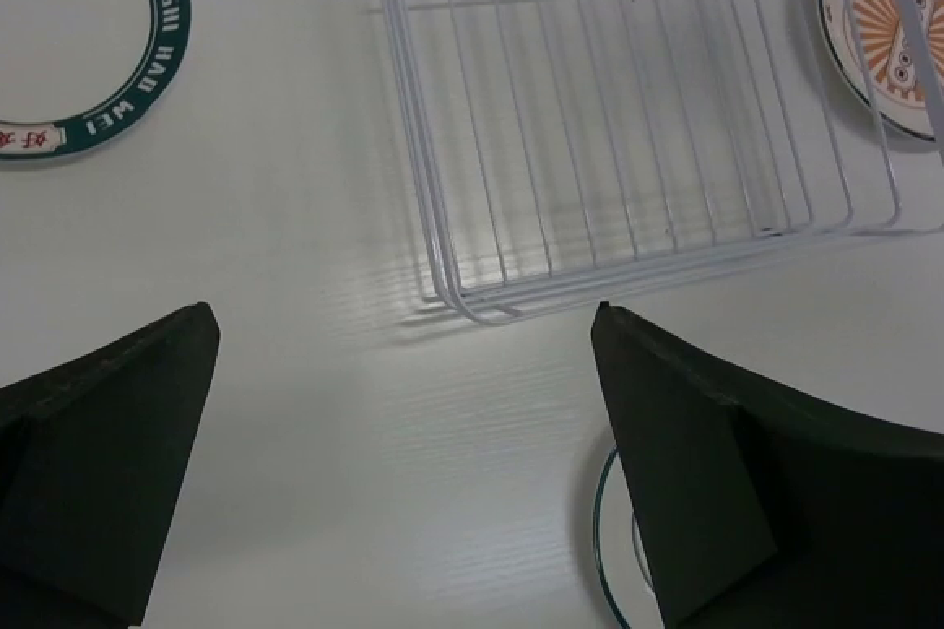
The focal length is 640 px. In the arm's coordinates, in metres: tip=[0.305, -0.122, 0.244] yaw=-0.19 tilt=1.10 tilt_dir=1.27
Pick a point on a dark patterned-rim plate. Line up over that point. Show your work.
Dark patterned-rim plate: at (26, 4)
Where the gripper would land: (329, 357)
Error right in the picture ≈ -0.181 m
Error up in the picture ≈ 0.199 m
Picture right, in the arm's axes = (cos(yaw), sin(yaw)) = (cos(-0.19), sin(-0.19)) = (0.982, -0.189)
Picture up, in the arm's axes = (-sin(yaw), cos(yaw)) = (0.189, 0.982)
Move = error right · picture right + error up · picture up = -0.181 · (0.982, -0.189) + 0.199 · (0.189, 0.982) = (-0.140, 0.230) m
Target = tip + move = (0.305, -0.122) + (-0.140, 0.230) = (0.165, 0.108) m
Length of the move = √((-0.140)² + 0.230²) = 0.269 m
Lined up already (within 0.02 m)? 0.269 ≥ 0.02, so no
